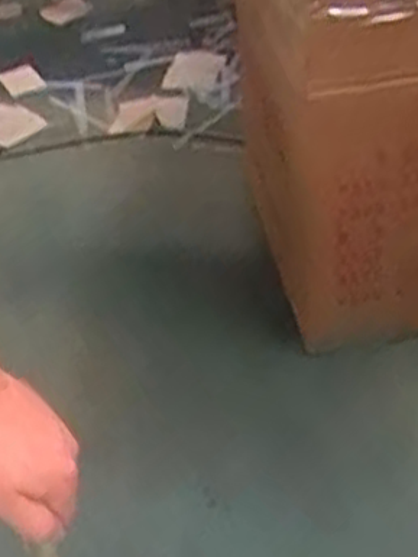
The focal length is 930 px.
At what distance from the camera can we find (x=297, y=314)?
4.414ft

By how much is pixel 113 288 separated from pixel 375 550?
679mm

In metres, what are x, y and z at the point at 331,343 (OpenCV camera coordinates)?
(0.171, 0.091, 1.288)

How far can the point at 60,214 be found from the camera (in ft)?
5.742

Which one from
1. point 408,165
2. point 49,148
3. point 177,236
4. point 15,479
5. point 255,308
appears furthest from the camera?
point 49,148

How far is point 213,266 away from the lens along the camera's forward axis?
1.549 metres

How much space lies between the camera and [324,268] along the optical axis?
1240 millimetres

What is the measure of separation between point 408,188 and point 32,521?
2.544ft

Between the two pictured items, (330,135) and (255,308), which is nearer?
(330,135)

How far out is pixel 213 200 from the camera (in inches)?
63.76

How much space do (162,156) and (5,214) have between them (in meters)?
0.328

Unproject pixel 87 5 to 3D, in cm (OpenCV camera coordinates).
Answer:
(-27.3, -61.3, 212.7)

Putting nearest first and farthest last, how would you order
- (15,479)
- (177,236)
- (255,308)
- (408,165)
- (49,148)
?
(15,479) < (408,165) < (255,308) < (177,236) < (49,148)

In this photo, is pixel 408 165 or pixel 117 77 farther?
pixel 117 77

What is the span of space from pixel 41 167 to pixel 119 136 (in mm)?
160

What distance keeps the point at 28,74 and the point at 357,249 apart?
101.9cm

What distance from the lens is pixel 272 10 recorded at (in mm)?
1175

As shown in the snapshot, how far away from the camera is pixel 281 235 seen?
1343 mm

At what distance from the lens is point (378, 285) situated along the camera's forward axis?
4.139 feet

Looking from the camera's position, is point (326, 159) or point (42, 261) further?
point (42, 261)

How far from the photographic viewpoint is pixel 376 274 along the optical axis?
125.3 cm

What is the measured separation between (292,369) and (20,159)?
74.1 centimetres

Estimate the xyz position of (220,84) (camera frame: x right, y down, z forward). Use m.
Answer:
(0.023, -0.383, 1.864)
